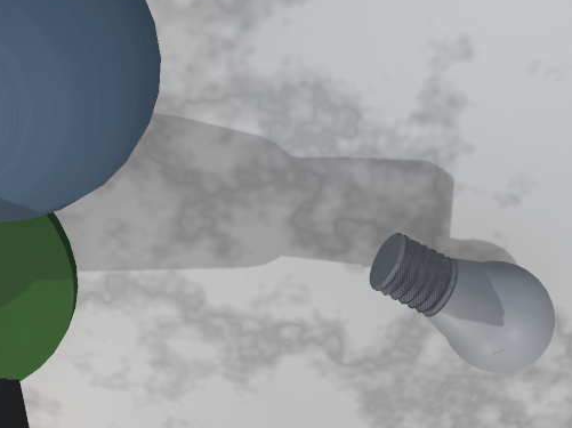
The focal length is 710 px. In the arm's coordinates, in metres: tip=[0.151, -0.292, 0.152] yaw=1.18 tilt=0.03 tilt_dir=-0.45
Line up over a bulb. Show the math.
Bulb: pixel (469, 303)
Spot straight below the gripper: (301, 247)
Offset right in the picture: about 0.042 m
Offset up in the picture: about -0.003 m
Picture right, in the arm's axes = (cos(yaw), sin(yaw)) = (cos(1.18), sin(1.18)) = (0.381, 0.925)
Picture up, in the arm's axes = (-sin(yaw), cos(yaw)) = (-0.925, 0.381)
Move = offset right * picture right + offset up * picture up = 0.042 * (0.381, 0.925) + (-0.003) * (-0.925, 0.381) = (0.019, 0.038) m
New position = tip + move = (0.151, -0.292) + (0.019, 0.038) = (0.170, -0.254) m
Distance to move = sqrt(0.019^2 + 0.038^2) = 0.042 m
Lined up before the move (within 0.02 m)? 0.042 >= 0.02, so no
